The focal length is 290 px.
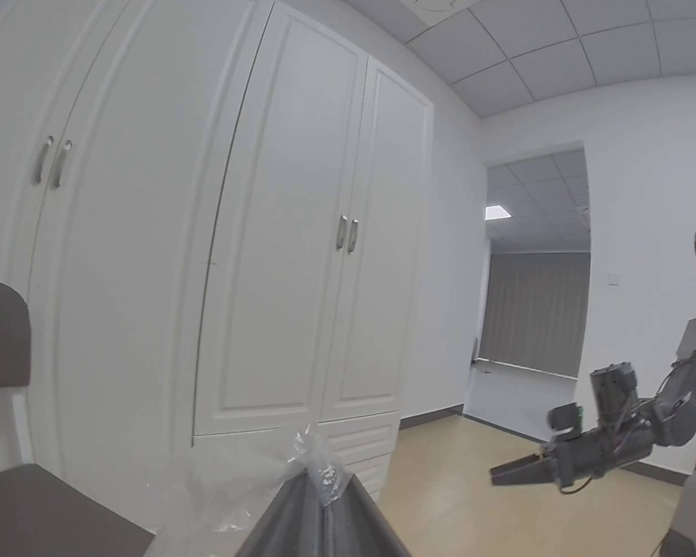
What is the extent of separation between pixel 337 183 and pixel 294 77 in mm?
359

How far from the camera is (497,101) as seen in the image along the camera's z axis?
2.48 meters

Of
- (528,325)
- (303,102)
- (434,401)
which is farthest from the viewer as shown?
(528,325)

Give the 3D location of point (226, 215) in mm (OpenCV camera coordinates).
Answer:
(-295, -161, 678)

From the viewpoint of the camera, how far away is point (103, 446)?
45.9 cm

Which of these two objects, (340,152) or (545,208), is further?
(545,208)

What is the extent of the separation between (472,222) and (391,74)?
5.820ft

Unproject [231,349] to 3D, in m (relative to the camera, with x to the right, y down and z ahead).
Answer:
(-0.293, 0.174, 0.680)

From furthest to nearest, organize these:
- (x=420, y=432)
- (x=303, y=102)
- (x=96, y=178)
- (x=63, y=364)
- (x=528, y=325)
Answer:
(x=528, y=325) > (x=420, y=432) > (x=303, y=102) > (x=96, y=178) > (x=63, y=364)

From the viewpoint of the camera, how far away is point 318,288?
33.50 inches

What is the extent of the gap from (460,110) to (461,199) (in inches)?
36.45

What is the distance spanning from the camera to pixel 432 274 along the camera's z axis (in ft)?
7.04

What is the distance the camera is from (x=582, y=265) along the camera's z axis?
4994 mm

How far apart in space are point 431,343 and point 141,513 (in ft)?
6.69

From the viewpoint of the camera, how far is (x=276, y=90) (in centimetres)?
76.4

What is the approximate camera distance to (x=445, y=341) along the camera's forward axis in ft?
7.46

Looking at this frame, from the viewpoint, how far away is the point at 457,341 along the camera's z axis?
2.39m

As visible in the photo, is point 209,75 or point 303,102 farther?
point 303,102

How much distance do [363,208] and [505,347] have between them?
5.56m

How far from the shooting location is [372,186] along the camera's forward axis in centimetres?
99.0

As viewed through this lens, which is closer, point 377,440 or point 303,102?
point 303,102

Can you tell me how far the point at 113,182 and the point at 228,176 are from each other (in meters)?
0.27

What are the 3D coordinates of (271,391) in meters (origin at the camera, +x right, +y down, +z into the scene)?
(-0.212, 0.310, 0.746)
